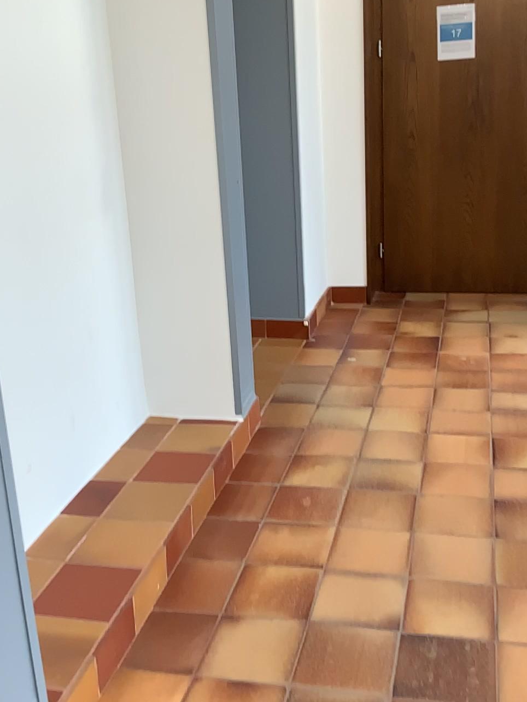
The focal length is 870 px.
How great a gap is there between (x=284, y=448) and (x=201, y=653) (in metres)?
1.26

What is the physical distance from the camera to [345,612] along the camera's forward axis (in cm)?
246

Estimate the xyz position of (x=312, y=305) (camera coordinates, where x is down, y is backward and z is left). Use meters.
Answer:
(-0.26, -4.92, -0.28)

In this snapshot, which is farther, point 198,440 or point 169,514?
point 198,440

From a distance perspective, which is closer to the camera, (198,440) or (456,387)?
(198,440)

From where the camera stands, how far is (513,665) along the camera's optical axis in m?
2.22

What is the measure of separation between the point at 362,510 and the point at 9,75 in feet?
5.84

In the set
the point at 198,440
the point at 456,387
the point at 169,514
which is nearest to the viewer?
the point at 169,514

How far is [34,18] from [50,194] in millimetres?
531

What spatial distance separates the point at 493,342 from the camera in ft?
15.1

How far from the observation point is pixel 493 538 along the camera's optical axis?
278 cm

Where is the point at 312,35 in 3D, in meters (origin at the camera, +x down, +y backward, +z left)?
(-1.66, -4.48, -0.26)

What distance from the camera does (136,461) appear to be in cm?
322

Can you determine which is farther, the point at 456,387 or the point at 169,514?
the point at 456,387

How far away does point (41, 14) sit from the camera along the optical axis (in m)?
2.64

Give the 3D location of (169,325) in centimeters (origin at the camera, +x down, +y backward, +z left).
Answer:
(-10, -344, 37)

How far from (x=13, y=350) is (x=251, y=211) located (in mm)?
2319

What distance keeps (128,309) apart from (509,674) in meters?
1.90

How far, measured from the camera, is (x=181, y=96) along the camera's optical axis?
3129 mm

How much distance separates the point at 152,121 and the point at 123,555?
154 cm

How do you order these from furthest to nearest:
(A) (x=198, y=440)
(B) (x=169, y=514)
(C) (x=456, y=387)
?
(C) (x=456, y=387) > (A) (x=198, y=440) > (B) (x=169, y=514)

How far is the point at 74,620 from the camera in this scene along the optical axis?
7.56 feet

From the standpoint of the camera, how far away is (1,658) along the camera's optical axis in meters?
1.80
